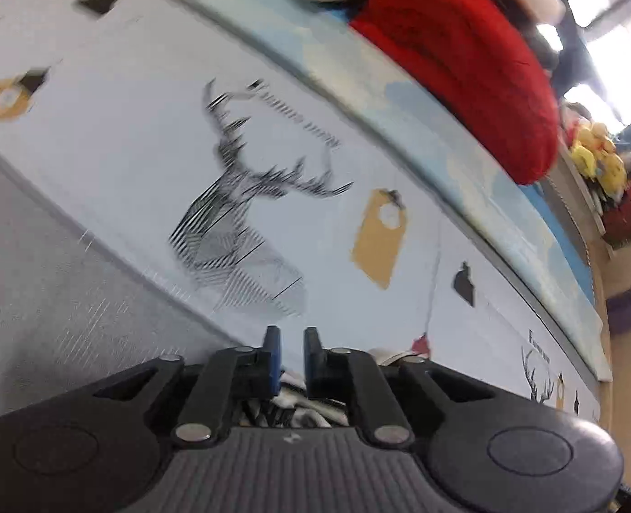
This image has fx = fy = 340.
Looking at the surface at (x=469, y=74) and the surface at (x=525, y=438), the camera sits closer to the surface at (x=525, y=438).
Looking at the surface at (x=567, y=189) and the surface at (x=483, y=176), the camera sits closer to the surface at (x=483, y=176).
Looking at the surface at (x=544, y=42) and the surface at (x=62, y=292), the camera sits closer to the surface at (x=62, y=292).
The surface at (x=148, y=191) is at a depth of 251 millimetres.
